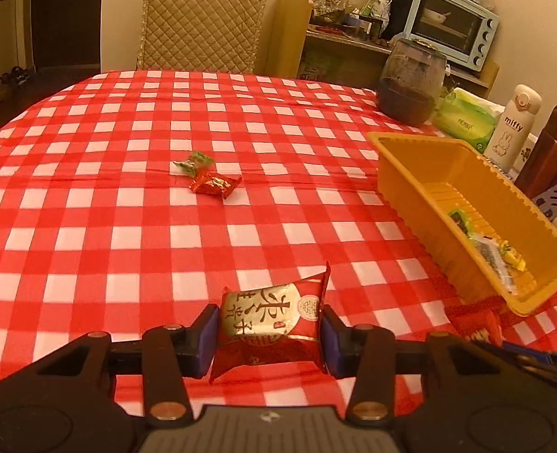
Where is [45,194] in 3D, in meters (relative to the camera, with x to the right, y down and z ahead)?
(-0.244, -0.034, 0.302)

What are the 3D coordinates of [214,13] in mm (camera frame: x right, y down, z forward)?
(-214, -735, 1016)

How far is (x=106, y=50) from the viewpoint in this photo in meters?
1.184

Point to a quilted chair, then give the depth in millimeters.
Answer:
[202, 21], 1023 millimeters

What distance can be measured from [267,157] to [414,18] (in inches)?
42.70

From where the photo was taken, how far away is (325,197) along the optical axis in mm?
390

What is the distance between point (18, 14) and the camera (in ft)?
5.989

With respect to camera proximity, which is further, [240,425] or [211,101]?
[211,101]

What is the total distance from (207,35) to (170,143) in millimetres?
862

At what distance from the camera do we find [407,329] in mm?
277

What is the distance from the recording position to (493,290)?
25.9 centimetres

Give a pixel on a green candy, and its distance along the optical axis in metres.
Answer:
(192, 162), 0.369 metres

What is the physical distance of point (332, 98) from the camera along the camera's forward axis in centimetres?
65.1

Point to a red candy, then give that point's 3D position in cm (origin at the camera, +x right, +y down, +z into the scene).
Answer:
[214,184], at (-6.5, -4.3, 34.7)

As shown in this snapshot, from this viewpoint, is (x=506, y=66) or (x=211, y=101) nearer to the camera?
(x=211, y=101)

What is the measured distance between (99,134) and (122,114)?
0.209 feet

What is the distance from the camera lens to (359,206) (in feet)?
1.287

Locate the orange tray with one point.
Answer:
[399, 158]

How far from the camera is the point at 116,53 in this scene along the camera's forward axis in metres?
1.201

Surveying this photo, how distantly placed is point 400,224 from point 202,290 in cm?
24.0

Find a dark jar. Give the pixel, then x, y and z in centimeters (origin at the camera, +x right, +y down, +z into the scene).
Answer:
(411, 82), at (25.4, -27.3, 58.1)

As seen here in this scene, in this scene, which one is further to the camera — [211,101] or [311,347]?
[211,101]
